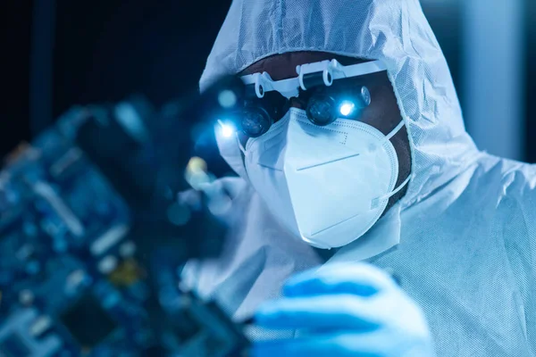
Can you measure the mask ear strap at (389,194) to the binocular loupe lens at (255,121) (millimetres)? Just the number. Answer: 143
From point (165,149), how far is point (243,303) (millimetres)? Just the number. Answer: 316
So how far is point (84,229) from point (47,264) (millimetres)? Just the number. Answer: 35
